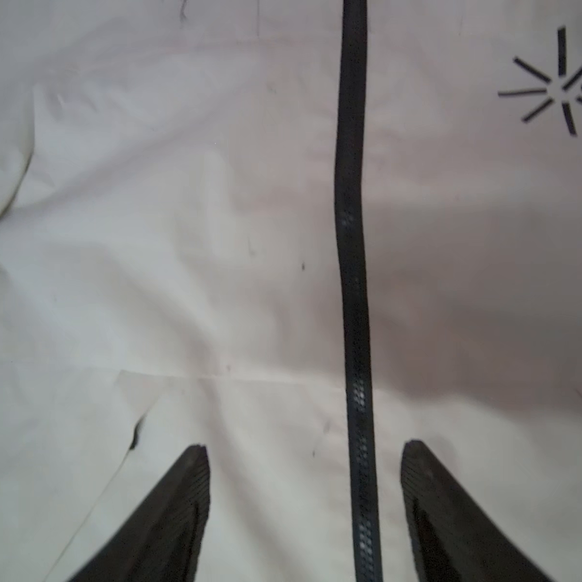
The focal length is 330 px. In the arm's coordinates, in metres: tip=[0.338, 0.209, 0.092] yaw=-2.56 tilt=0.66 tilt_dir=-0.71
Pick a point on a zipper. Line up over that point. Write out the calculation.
Zipper: at (352, 252)
Going straight down, the gripper lands at: (330, 419)
Gap right in the image ≈ 0.013 m
Gap up in the image ≈ 0.078 m
Image right, in the arm's axes = (cos(yaw), sin(yaw)) = (cos(-2.56), sin(-2.56)) = (-0.836, -0.549)
Image up, in the arm's axes = (-sin(yaw), cos(yaw)) = (0.549, -0.836)
Move = gap right × image right + gap up × image up = 0.013 × (-0.836, -0.549) + 0.078 × (0.549, -0.836) = (0.032, -0.072) m
New position = tip + move = (0.338, 0.209) + (0.032, -0.072) = (0.370, 0.137) m
Distance to move = √(0.032² + (-0.072)²) = 0.079 m
Lined up to begin with (within 0.02 m)? 0.079 ≥ 0.02, so no
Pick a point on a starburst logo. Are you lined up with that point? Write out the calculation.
Starburst logo: at (565, 88)
Going straight down, the gripper lands at: (330, 419)
Gap right in the image ≈ 0.112 m
Gap up in the image ≈ 0.143 m
Image right, in the arm's axes = (cos(yaw), sin(yaw)) = (cos(-2.56), sin(-2.56)) = (-0.836, -0.549)
Image up, in the arm's axes = (-sin(yaw), cos(yaw)) = (0.549, -0.836)
Move = gap right × image right + gap up × image up = 0.112 × (-0.836, -0.549) + 0.143 × (0.549, -0.836) = (-0.015, -0.181) m
New position = tip + move = (0.338, 0.209) + (-0.015, -0.181) = (0.323, 0.028) m
Distance to move = √((-0.015)² + (-0.181)²) = 0.182 m
Lined up (within 0.02 m)? 0.182 ≥ 0.02, so no
